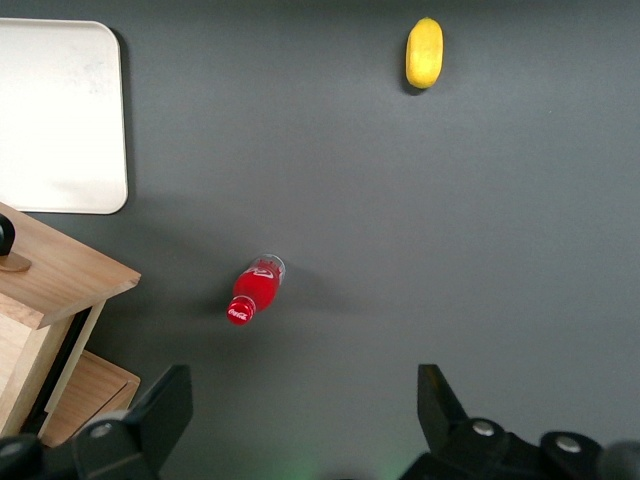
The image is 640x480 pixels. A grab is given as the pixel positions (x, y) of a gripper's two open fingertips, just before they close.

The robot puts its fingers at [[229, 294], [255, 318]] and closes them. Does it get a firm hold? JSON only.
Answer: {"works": true}

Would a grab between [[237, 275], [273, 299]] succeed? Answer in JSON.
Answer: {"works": false, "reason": "slips"}

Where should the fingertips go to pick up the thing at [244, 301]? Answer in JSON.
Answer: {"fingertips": [[226, 294], [262, 315]]}

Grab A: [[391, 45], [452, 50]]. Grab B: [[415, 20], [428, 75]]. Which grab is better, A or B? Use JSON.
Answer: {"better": "A", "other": "finger_hits_object"}

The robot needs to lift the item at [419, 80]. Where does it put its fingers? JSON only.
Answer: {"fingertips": [[397, 54], [445, 57]]}

